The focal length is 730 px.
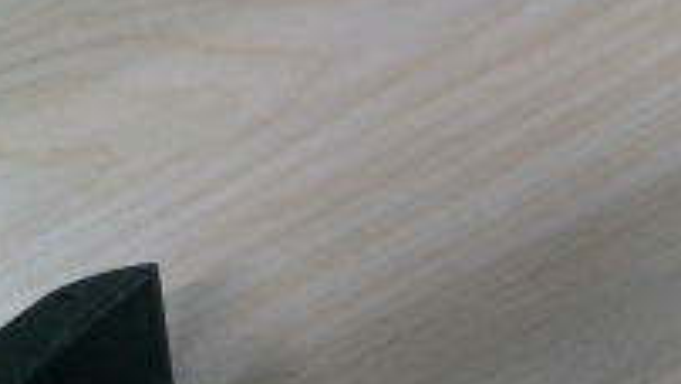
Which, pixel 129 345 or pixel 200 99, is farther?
pixel 200 99

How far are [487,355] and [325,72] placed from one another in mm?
72

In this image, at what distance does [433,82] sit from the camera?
6.19 inches

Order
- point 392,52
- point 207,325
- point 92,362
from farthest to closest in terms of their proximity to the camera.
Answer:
point 392,52 > point 207,325 > point 92,362

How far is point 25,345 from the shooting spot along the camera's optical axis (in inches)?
3.10

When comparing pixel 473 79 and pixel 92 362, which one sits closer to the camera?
pixel 92 362

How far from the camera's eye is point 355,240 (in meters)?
0.141

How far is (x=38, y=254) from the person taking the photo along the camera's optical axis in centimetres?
15.1

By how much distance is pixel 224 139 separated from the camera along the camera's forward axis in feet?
0.519

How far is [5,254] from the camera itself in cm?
15.2

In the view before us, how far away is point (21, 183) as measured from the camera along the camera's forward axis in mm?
161

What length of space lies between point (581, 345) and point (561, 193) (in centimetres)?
3.1

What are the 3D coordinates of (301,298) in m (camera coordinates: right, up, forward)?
(-0.007, -0.020, 0.137)

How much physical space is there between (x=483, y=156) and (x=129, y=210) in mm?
71

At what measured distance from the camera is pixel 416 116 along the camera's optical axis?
153mm

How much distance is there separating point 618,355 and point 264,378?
62 millimetres

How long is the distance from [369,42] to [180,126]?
0.146 ft

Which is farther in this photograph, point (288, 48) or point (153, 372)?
point (288, 48)

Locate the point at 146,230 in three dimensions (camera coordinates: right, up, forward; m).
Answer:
(-0.037, -0.008, 0.150)

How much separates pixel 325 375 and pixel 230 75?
0.072 m

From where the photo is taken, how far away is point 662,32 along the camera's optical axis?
6.09 inches

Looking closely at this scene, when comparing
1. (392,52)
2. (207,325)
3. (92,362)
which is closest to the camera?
(92,362)

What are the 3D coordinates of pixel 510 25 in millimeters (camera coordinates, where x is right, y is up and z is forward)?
(38, 37, 162)
